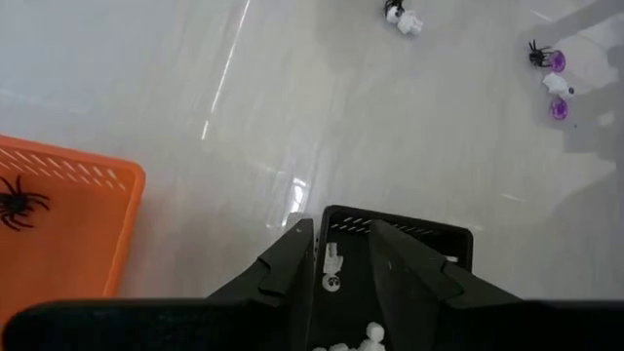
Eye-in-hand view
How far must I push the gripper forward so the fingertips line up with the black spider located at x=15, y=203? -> roughly 75 millimetres
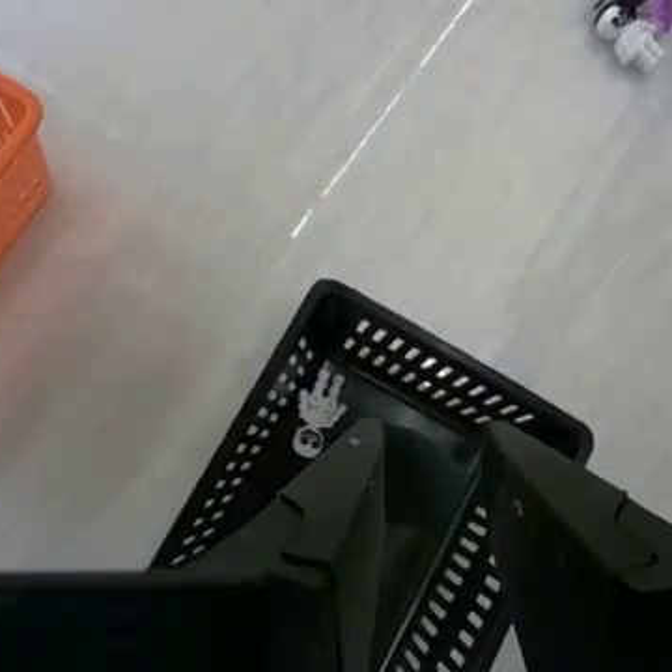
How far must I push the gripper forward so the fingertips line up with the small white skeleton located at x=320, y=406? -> roughly 119 millimetres
